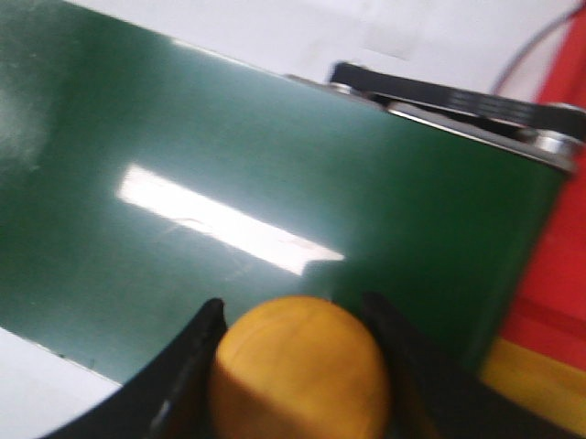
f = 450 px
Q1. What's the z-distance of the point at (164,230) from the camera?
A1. 19.7 centimeters

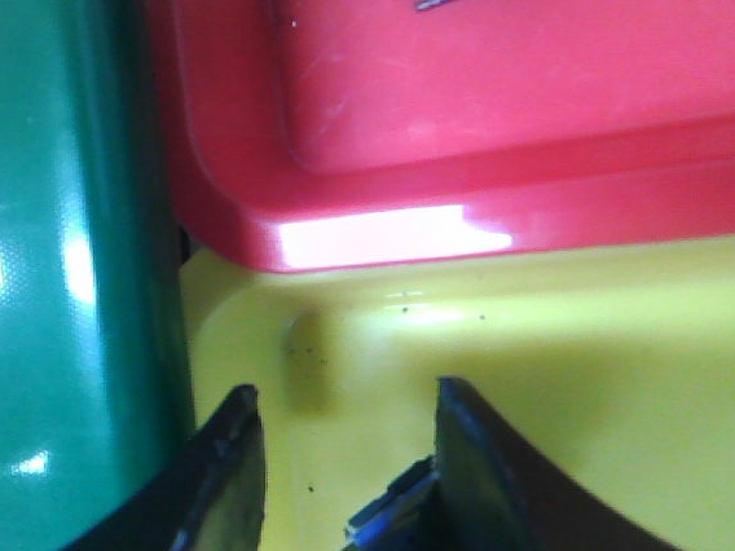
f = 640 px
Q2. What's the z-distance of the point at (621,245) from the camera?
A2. 12.2 centimeters

